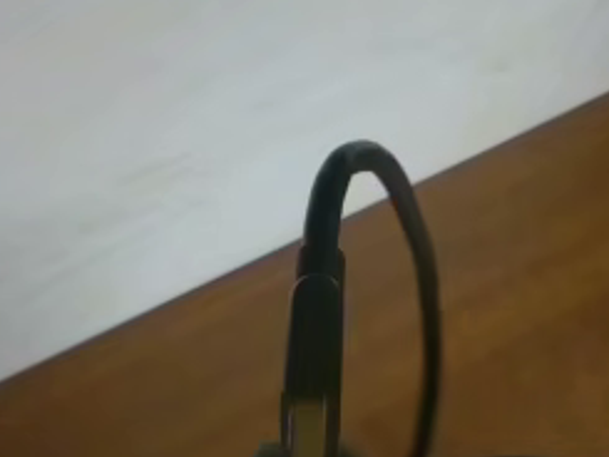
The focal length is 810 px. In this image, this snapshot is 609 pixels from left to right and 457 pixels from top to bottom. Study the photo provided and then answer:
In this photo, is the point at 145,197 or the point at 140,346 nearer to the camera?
the point at 145,197

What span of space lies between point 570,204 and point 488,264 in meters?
0.087

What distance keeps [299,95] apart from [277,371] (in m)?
0.198

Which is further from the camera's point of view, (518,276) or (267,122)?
(518,276)

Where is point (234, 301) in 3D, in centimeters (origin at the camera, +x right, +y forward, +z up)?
(-5.2, 61.5, -5.5)

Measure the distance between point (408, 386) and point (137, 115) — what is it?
26.1cm

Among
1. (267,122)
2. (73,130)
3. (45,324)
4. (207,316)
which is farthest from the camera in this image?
(207,316)

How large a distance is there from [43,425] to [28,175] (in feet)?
0.678

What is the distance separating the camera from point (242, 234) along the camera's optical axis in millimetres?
599

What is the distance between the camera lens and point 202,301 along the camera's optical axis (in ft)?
2.026

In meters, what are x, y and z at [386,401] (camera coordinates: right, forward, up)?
(0.057, 0.558, -0.119)

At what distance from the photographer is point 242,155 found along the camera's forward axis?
0.533m

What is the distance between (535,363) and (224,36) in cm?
30.9

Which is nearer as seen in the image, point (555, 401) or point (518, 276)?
point (555, 401)

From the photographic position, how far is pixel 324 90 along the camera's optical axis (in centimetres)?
52.3

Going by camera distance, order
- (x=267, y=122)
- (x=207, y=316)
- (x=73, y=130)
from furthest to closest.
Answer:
1. (x=207, y=316)
2. (x=267, y=122)
3. (x=73, y=130)

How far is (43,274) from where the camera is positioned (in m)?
0.529

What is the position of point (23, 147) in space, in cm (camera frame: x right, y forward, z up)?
(-15.3, 44.3, 4.4)

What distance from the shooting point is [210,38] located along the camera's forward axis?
0.445m

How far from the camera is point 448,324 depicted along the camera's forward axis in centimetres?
58.5

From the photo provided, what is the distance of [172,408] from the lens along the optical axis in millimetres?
572

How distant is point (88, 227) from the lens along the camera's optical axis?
516 mm

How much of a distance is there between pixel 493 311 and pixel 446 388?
70 millimetres
